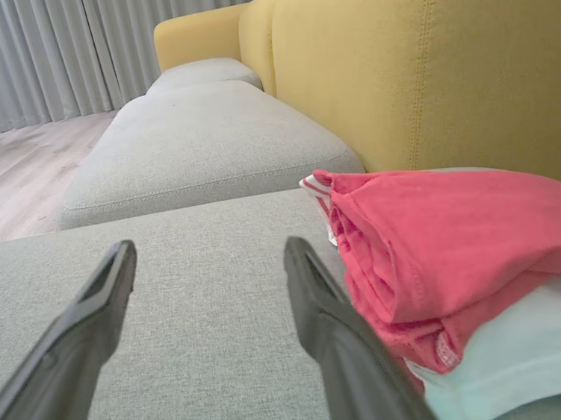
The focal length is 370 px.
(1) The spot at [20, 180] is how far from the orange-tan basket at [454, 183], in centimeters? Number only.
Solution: not in view
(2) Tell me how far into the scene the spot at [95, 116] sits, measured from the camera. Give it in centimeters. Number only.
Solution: 319.8
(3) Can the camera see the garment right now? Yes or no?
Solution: yes
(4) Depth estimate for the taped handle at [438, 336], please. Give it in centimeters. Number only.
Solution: not found
